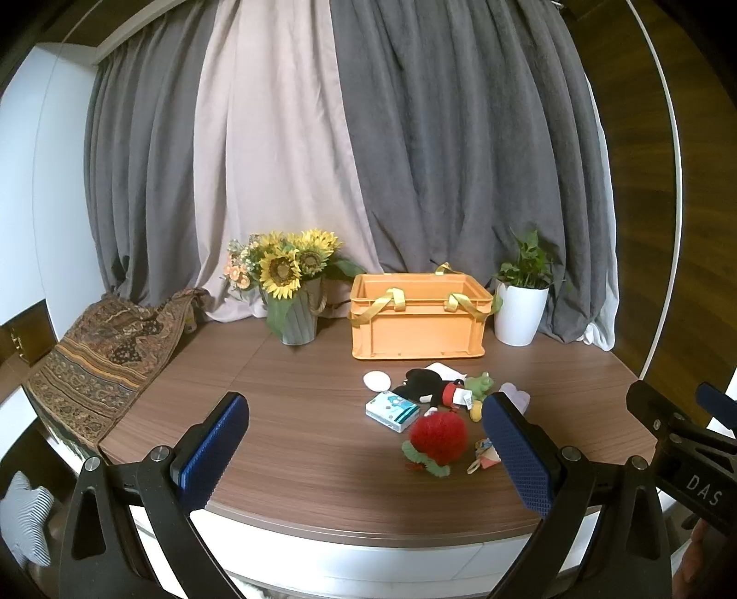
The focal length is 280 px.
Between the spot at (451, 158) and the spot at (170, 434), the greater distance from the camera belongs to the spot at (451, 158).
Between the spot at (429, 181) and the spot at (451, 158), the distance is 9.4 cm.
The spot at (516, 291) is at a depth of 56.8 cm.
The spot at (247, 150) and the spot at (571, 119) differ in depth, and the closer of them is the spot at (571, 119).
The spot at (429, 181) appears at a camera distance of 63.3 cm.
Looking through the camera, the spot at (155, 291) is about 76.0 cm away.
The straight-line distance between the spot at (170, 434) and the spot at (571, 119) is 105.7 cm.
